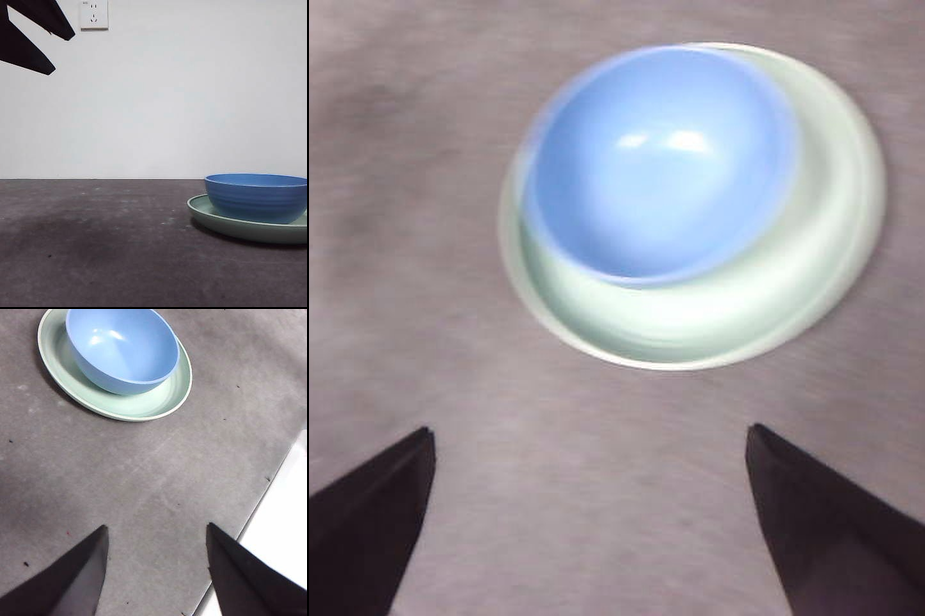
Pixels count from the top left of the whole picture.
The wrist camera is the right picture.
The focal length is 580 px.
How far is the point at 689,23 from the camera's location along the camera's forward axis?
0.392 m

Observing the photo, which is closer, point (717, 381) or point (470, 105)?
point (717, 381)

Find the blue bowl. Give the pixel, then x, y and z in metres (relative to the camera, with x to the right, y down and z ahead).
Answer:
(659, 159), at (0.027, -0.093, 0.363)

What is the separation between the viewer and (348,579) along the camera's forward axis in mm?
86

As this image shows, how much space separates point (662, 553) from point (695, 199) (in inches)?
7.79

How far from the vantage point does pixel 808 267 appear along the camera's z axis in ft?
1.038

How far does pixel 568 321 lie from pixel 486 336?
5.3 centimetres

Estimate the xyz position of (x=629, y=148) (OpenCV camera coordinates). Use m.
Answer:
(0.008, -0.101, 0.366)

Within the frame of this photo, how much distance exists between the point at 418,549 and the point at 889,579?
29.3cm

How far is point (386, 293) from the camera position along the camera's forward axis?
0.368m

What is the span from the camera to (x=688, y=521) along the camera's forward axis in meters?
0.291

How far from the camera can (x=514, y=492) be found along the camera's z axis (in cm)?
31.2

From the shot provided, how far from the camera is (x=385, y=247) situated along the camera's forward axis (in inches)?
14.96

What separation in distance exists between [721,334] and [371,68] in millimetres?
337

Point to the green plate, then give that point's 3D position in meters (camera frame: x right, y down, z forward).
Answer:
(811, 270), at (0.103, -0.020, 0.314)

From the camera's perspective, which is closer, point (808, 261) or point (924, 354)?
point (924, 354)

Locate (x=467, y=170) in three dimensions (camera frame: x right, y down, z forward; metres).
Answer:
(-0.101, -0.093, 0.387)

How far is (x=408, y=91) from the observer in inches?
16.54

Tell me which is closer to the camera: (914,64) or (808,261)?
(808,261)
